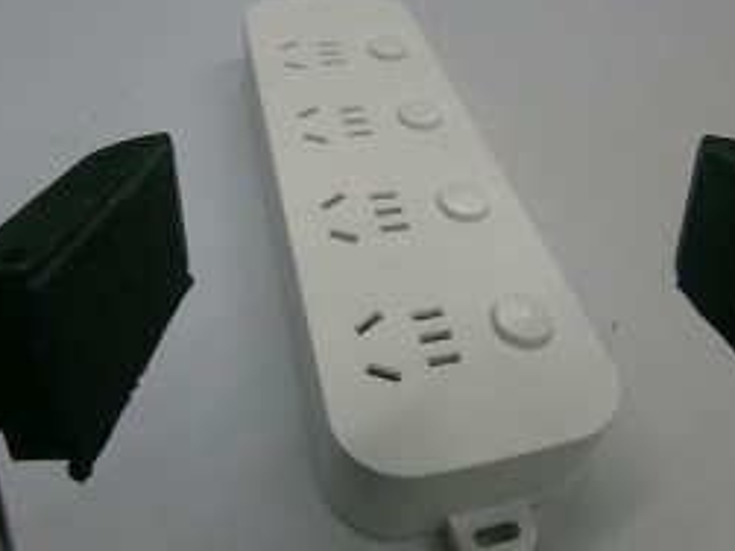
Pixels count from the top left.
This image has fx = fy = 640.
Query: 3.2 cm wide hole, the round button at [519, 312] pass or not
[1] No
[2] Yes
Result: 2
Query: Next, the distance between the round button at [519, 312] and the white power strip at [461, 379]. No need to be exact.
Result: 2 cm
